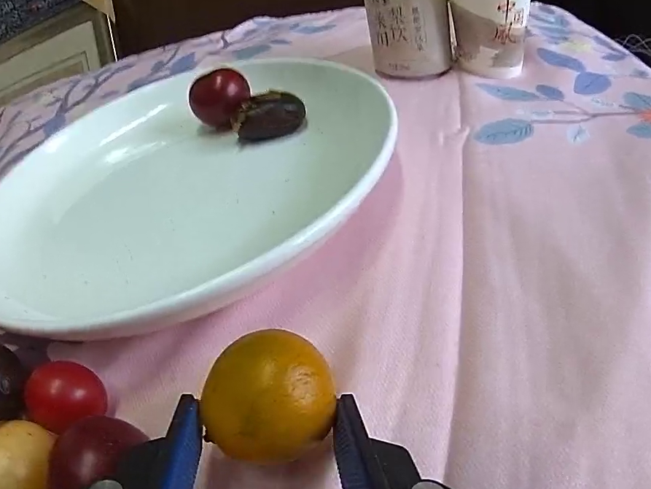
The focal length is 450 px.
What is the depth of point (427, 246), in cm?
18.0
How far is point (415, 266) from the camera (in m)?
0.17
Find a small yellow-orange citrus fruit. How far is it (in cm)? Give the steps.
Position in the image: (267, 395)
Edge pixels: (200, 401), (335, 392)
Size in the image = sqrt((335 - 200)**2 + (401 - 392)**2) = 135 px
True size ~ 3.6 cm
Distance from the camera = focal length * true size / size in the image = 450 * 3.6 / 135 = 12.0 cm
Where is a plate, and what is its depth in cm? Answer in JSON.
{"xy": [119, 233], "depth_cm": 23.2}
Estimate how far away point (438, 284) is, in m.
0.17
